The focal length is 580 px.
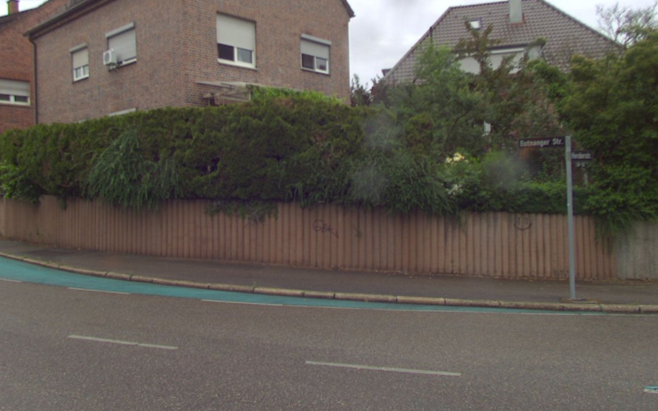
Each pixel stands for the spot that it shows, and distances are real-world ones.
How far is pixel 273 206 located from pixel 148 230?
12.4 ft

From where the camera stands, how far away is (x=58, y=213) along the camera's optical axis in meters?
17.8

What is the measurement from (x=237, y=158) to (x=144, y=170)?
2.72 metres

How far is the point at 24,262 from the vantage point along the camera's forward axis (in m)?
15.1

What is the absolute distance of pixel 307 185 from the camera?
47.1ft

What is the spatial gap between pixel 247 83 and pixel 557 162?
39.7 feet

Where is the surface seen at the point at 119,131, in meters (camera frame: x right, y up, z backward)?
(-5.83, 2.01, -15.57)

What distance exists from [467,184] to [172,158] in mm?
7438

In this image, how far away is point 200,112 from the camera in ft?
49.0

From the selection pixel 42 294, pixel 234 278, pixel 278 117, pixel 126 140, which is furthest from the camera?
pixel 126 140

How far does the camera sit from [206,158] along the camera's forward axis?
14.7 metres

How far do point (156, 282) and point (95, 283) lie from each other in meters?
1.32

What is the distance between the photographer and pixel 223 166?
14.6 meters

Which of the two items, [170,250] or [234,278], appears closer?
[234,278]

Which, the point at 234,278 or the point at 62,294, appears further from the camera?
the point at 234,278

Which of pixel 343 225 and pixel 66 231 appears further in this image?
pixel 66 231

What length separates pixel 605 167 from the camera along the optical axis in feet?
48.9

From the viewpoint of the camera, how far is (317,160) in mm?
14140

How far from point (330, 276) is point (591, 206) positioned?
6678mm

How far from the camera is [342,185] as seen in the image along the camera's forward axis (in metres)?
14.3

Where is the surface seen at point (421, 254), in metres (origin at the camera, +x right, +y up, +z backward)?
(2.21, -1.17, -14.59)

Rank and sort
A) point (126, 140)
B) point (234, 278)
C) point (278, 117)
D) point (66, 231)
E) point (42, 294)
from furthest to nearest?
point (66, 231)
point (126, 140)
point (278, 117)
point (234, 278)
point (42, 294)

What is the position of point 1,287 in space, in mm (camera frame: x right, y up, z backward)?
(-6458, -1574, -10849)
